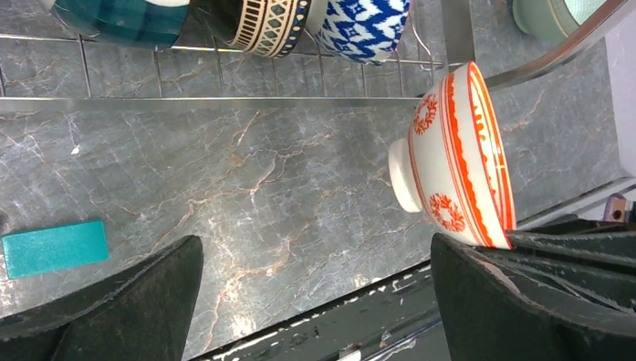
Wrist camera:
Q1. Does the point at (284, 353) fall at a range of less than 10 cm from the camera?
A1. No.

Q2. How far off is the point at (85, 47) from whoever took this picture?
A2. From the lens, the point at (85, 47) is about 26 cm away.

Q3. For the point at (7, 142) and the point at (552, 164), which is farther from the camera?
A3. Measured from the camera, the farther of the point at (7, 142) and the point at (552, 164) is the point at (552, 164).

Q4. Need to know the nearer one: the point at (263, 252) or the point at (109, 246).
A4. Between the point at (263, 252) and the point at (109, 246), the one that comes first in depth is the point at (109, 246).

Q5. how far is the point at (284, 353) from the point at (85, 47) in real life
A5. Taking depth into account, the point at (85, 47) and the point at (284, 353) are 27 cm apart.

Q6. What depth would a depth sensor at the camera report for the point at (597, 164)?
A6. The depth of the point at (597, 164) is 59 cm.

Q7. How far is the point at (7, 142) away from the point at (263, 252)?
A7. Measured in 3D, the distance from the point at (7, 142) to the point at (263, 252) is 18 cm.

